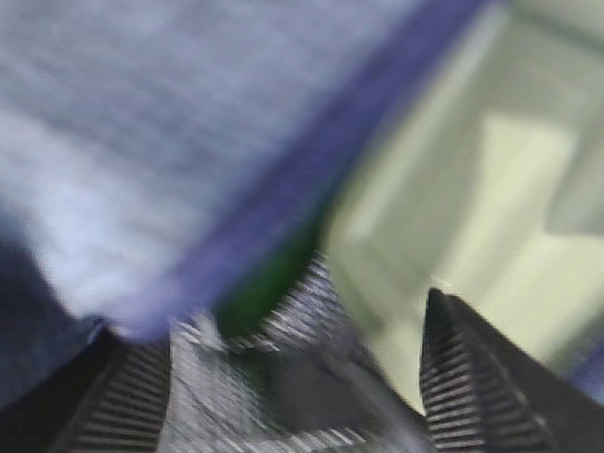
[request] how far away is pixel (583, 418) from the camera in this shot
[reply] About 7.6 cm.
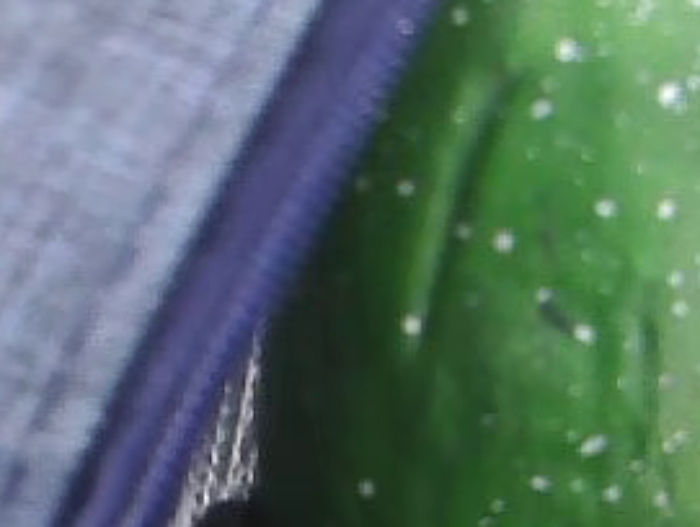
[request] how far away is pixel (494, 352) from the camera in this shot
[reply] About 8.9 cm.
